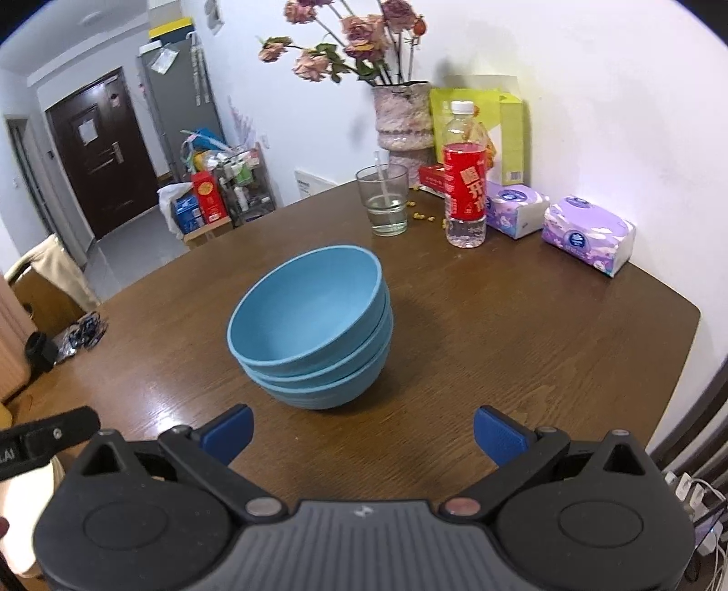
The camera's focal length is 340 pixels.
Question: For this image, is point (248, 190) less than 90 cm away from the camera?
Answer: No.

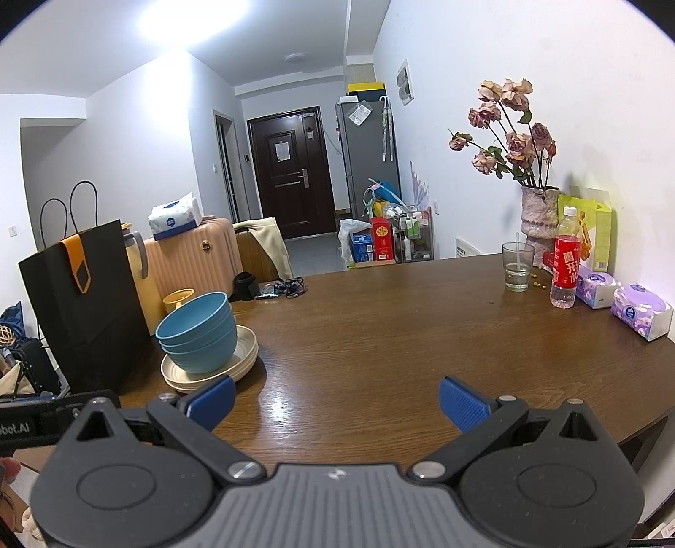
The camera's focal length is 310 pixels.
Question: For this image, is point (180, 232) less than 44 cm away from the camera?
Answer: No.

